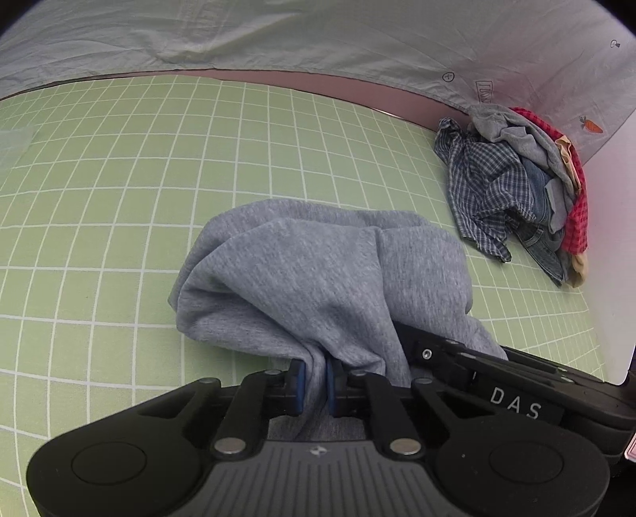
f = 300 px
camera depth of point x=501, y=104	49cm
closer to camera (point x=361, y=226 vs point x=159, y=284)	point x=361, y=226
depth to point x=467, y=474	5cm
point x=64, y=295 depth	18cm
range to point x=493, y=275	38cm
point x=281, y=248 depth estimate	13cm
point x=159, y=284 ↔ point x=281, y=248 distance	14cm
